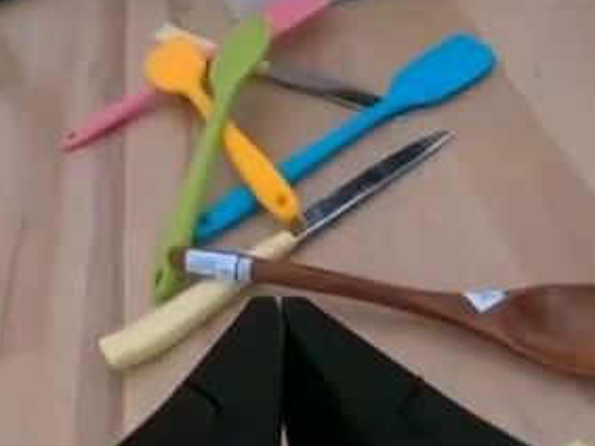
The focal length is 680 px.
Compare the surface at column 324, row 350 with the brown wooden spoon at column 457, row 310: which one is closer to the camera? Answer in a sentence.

Checking the surface at column 324, row 350 against the brown wooden spoon at column 457, row 310, the one with less depth is the surface at column 324, row 350.

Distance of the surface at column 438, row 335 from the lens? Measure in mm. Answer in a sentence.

The range from the camera to the surface at column 438, row 335 is 301 millimetres.

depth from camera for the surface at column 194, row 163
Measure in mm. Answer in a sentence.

The camera depth at the surface at column 194, row 163 is 385 millimetres.

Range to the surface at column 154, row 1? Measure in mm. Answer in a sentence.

Seen from the camera, the surface at column 154, row 1 lies at a depth of 584 millimetres.

